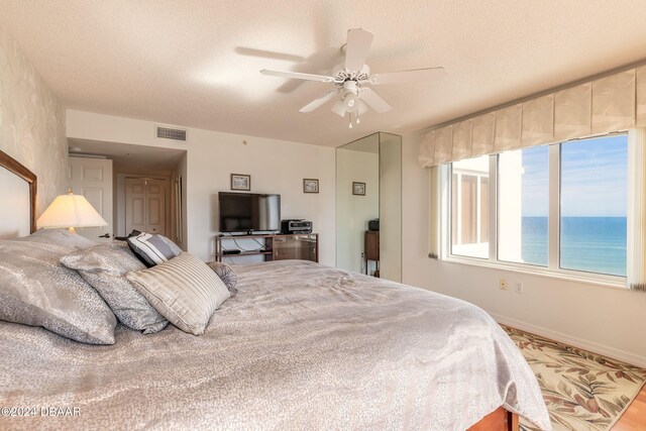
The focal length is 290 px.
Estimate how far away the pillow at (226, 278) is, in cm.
166.4
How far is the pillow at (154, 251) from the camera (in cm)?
135.7
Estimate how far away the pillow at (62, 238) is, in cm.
139.3
